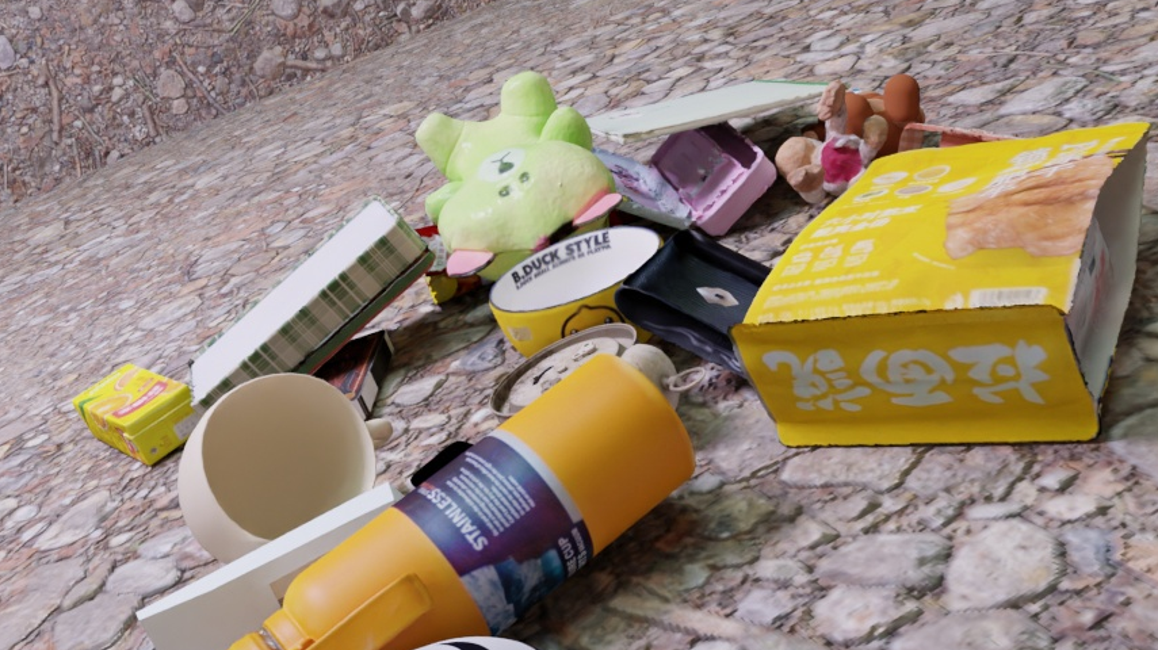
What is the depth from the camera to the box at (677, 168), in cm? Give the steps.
Edge pixels: (621, 205), (775, 170)
Physical span parallel to the image plane ≈ 12.9 cm
Apparent span = sqrt((775 - 621)^2 + (205 - 170)^2) = 158 px
Focal length ≈ 1240 px
Depth = focal length * physical span / apparent span = 1240 * 12.9 / 158 = 101.2 cm
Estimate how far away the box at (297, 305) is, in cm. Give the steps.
Edge pixels: (199, 409), (409, 224)
Physical span parallel to the image plane ≈ 21.1 cm
Apparent span = sqrt((409 - 199)^2 + (409 - 224)^2) = 280 px
Depth = focal length * physical span / apparent span = 1240 * 21.1 / 280 = 93.4 cm
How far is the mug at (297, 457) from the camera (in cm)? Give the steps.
Edge pixels: (187, 526), (388, 420)
Physical span parallel to the image plane ≈ 12.7 cm
Apparent span = sqrt((388 - 187)^2 + (526 - 420)^2) = 227 px
Depth = focal length * physical span / apparent span = 1240 * 12.7 / 227 = 69.4 cm
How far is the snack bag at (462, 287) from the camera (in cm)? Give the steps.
Edge pixels: (433, 303), (631, 217)
Physical span parallel to the image plane ≈ 18.1 cm
Apparent span = sqrt((631 - 433)^2 + (303 - 217)^2) = 216 px
Depth = focal length * physical span / apparent span = 1240 * 18.1 / 216 = 103.9 cm
